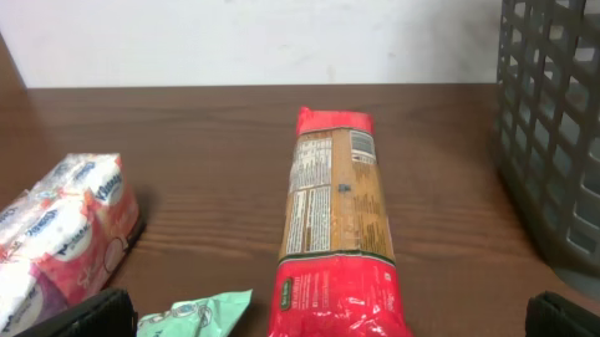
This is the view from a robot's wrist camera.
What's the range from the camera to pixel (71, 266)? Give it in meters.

0.28 m.

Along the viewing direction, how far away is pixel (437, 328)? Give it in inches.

10 in.

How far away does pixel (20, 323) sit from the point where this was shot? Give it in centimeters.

24 cm.

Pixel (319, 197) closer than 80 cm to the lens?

Yep.

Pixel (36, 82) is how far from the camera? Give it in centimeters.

68 cm.

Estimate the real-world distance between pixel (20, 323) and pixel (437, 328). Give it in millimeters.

250 mm.

